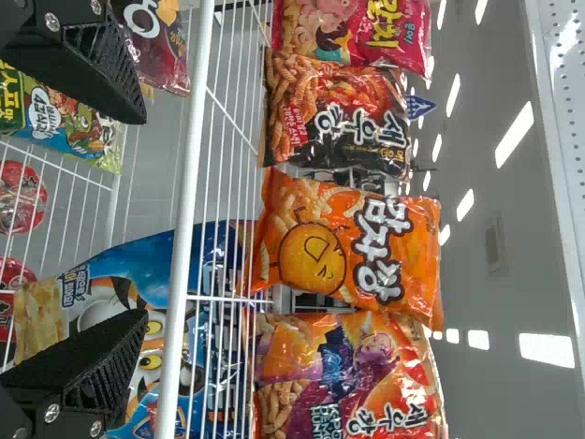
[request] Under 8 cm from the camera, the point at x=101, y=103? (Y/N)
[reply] N.
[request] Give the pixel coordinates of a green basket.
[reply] No green basket in view, so I can't say.
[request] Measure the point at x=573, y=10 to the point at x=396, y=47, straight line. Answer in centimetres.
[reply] The vector from the point at x=573, y=10 to the point at x=396, y=47 has a length of 23.9 cm.
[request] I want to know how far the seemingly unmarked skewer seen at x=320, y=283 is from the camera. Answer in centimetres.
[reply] No seemingly unmarked skewer in view, so I can't say.
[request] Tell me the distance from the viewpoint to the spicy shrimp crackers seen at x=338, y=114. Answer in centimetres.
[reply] The spicy shrimp crackers seen at x=338, y=114 lies at roughly 45.0 cm from the camera.
